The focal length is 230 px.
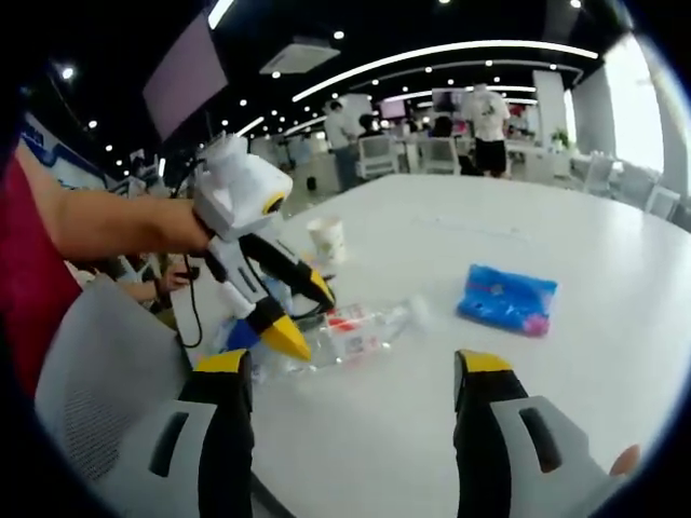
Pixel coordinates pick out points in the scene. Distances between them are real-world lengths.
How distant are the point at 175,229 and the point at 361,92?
580.3 centimetres

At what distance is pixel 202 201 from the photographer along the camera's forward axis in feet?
0.53

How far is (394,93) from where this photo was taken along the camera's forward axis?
4373 millimetres

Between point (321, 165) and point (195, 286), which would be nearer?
point (195, 286)

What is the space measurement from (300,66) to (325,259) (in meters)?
3.83

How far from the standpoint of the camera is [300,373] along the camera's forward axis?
0.774 feet

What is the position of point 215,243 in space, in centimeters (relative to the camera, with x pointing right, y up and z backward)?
(-11.2, 0.9, -16.8)

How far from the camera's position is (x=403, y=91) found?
429.4 cm

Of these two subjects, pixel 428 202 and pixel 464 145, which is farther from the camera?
pixel 464 145

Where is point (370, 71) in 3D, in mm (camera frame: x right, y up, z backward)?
(467, 4097, -3909)

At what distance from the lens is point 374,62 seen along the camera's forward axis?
3.16 meters

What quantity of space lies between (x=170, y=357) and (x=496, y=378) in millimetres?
409

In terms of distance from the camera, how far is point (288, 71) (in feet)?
9.17

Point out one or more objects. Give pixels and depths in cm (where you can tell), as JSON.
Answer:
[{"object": "pack", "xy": [505, 299], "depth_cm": 24.3}, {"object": "cup", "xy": [327, 239], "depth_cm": 42.3}, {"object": "grey mesh chair", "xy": [103, 378]}]

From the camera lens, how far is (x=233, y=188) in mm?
160

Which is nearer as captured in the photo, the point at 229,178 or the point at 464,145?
the point at 229,178

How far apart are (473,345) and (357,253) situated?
0.30m

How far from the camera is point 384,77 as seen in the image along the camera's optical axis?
163.05 inches
